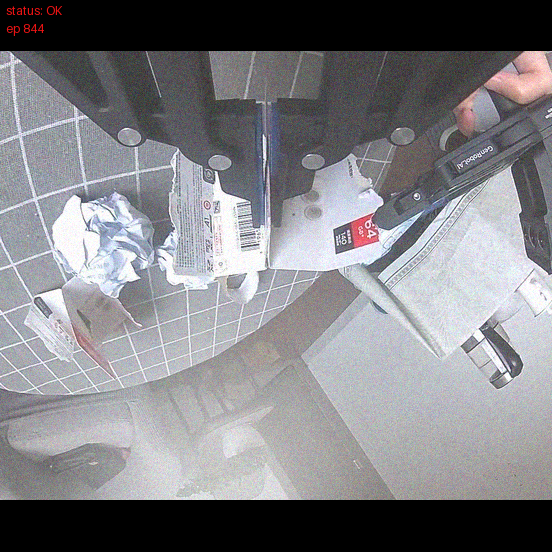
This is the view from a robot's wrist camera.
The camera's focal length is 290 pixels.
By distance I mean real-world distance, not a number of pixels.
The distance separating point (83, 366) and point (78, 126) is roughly 9.4 inches.
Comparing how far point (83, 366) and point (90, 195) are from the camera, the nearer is point (90, 195).
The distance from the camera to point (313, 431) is 91.6 inches.
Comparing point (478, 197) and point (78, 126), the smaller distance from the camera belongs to point (78, 126).
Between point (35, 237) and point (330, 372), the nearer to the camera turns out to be point (35, 237).
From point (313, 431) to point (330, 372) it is 23.5 inches.
